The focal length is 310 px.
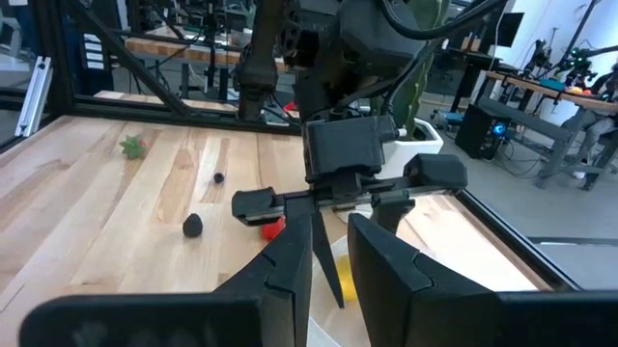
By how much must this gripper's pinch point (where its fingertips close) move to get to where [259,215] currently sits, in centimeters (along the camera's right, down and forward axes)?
(-4.8, 1.4, 13.5)

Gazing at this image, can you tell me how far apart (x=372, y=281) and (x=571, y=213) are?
3293mm

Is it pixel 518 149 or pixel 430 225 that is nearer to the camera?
pixel 430 225

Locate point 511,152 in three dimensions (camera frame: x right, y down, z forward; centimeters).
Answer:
(240.7, -24.8, 370.7)

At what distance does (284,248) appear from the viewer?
0.258 ft

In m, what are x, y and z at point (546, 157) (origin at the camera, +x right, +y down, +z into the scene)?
(2.382, -0.161, 3.127)

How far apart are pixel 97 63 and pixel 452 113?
4.12 m

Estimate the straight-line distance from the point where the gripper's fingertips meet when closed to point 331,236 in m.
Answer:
0.31

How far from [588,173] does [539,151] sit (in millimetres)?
548

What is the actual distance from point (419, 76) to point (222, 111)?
476 mm

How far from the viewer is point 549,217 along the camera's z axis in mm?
2429

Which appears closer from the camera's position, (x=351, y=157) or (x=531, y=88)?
(x=351, y=157)

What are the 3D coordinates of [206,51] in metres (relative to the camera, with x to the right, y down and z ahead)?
(-0.499, -0.599, 1.541)

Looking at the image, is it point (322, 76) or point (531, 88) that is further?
point (531, 88)

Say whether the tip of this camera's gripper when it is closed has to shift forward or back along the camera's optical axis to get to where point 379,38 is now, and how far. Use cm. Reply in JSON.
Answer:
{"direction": "forward", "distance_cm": 10.5}

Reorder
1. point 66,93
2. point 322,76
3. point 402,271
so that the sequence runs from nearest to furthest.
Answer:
point 402,271
point 322,76
point 66,93

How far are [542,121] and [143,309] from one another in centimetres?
394.3

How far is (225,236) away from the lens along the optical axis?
377 mm

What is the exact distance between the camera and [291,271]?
0.220 ft

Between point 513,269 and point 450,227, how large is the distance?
0.314ft

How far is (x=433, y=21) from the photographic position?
0.34m

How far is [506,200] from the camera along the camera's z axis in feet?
8.43

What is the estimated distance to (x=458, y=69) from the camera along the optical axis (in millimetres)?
4322

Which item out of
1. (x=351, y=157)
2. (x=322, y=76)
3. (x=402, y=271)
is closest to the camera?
(x=402, y=271)

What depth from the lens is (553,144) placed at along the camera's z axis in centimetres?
302.3

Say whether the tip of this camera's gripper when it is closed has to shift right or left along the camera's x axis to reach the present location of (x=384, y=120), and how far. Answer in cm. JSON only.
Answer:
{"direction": "right", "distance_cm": 4.1}

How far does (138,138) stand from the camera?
0.52 meters
